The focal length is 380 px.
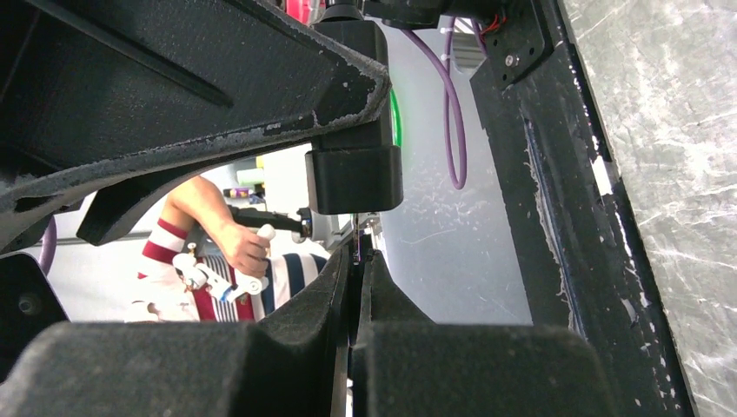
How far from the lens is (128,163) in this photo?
0.08 meters

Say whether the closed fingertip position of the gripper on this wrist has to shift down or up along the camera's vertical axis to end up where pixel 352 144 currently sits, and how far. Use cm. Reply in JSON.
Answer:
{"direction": "up", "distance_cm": 3.4}

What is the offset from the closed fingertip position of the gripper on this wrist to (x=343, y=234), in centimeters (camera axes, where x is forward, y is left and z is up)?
(85.1, 7.8, -5.6)

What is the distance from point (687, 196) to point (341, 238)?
2.770 feet

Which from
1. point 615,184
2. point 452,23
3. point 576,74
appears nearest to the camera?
point 615,184

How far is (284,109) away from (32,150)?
0.187ft

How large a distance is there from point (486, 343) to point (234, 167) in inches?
108.16

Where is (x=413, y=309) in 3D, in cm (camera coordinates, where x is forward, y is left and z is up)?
(8.3, -0.8, -2.3)

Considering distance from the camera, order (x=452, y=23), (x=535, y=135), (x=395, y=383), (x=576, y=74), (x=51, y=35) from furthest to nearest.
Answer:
(x=452, y=23) > (x=535, y=135) > (x=576, y=74) > (x=51, y=35) > (x=395, y=383)

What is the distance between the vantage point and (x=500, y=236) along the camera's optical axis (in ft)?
1.32

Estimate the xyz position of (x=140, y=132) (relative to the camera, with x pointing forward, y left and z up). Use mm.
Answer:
(85, 53, 17)

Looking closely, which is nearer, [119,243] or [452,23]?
[452,23]

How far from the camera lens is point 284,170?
2.44 metres

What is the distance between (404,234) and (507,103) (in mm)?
322

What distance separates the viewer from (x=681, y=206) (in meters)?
0.23

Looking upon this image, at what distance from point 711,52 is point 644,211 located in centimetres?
10.2

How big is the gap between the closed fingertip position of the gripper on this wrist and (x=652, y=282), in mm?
227

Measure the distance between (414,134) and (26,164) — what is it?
532mm

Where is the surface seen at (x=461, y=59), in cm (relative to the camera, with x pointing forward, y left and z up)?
(44.8, -10.3, 17.6)

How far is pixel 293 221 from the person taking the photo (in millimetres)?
1017

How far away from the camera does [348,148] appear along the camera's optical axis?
0.304 feet

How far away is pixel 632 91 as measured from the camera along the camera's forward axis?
0.26 metres

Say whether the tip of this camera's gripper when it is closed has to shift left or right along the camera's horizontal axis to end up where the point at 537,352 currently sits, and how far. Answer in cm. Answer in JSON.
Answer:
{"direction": "right", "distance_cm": 1.9}

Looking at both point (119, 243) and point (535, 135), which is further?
point (119, 243)

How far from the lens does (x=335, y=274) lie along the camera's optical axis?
109 millimetres

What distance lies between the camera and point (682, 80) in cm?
23.1

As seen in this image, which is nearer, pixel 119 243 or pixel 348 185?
pixel 348 185
